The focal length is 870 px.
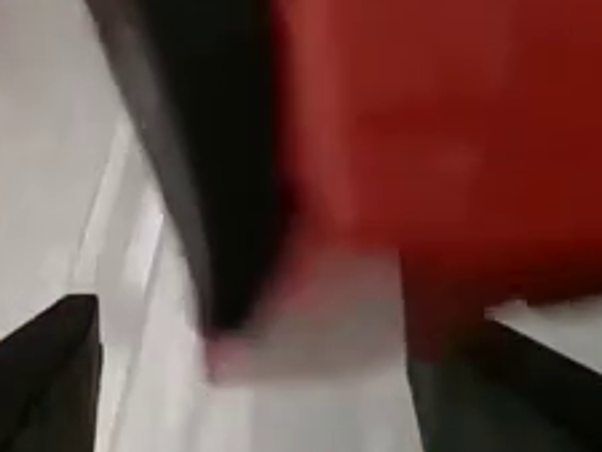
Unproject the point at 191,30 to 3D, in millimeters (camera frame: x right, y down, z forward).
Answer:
(-8, -15, 64)

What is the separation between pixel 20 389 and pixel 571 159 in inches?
1.98

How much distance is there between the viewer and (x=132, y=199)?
1.121 ft

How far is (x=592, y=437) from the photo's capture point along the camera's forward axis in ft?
0.241

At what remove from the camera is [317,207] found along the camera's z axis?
57 millimetres

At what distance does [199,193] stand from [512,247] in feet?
0.074

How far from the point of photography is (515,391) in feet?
0.269

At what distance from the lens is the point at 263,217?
65mm

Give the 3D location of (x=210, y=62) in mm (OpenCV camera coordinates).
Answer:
(-7, -12, 64)

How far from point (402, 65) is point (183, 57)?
0.018 metres

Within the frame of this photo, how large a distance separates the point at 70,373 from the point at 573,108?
5.4 centimetres

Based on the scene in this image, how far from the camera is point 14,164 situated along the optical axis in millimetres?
353

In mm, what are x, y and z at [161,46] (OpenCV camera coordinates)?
(-10, -13, 63)

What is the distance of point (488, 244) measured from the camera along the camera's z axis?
0.177 ft

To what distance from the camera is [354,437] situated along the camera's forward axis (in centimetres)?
28.6

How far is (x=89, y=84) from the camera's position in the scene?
1.250ft

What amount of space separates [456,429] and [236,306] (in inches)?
1.49

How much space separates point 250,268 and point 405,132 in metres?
0.018
